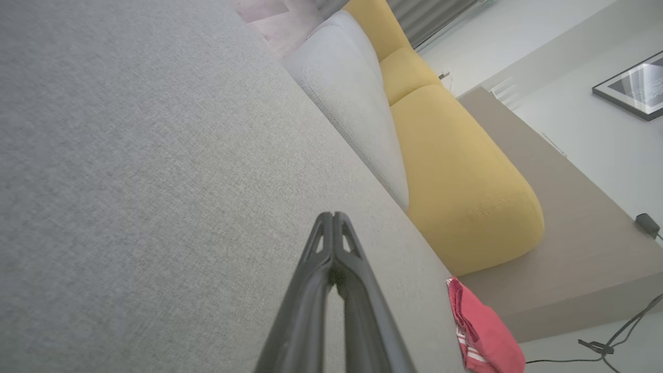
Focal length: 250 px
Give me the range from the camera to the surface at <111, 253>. 5.2 inches
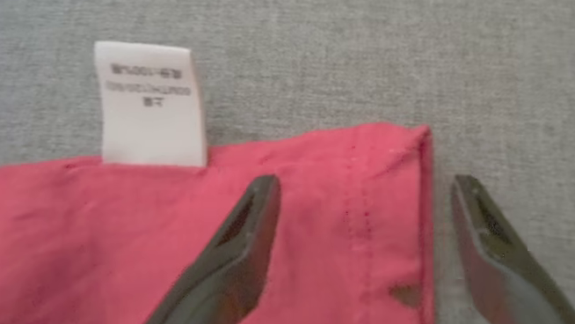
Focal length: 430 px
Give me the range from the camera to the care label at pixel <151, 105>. 5.1 inches
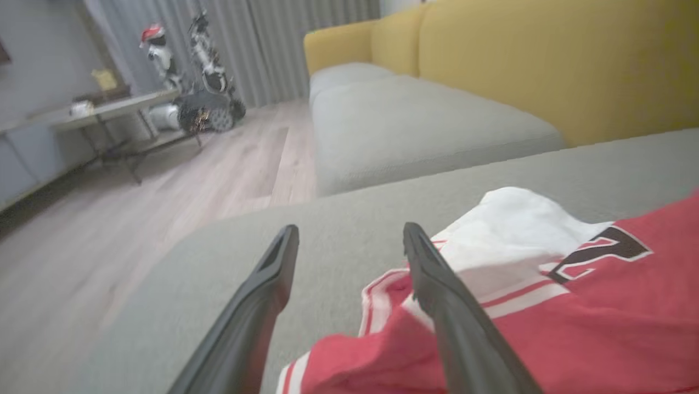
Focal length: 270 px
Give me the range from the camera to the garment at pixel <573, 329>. 6.0 inches
